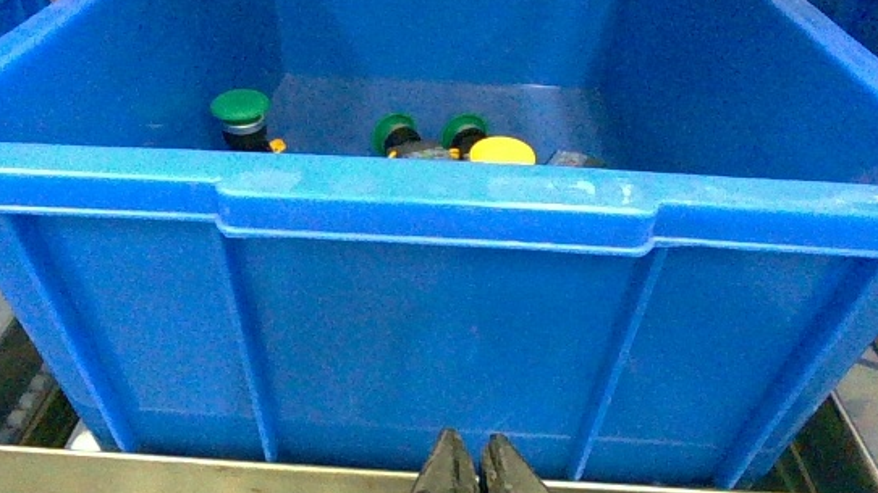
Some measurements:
(1) Would a rule saying the gripper must be to the right of the yellow cap near [495, 147], in the camera's view, be satisfied?
A: yes
B: no
Solution: B
(2) Splitting the photo down the middle, which half would be safe to throw away if the part of the blue box near [645, 317] is needed, left or right?
A: left
B: right
Solution: A
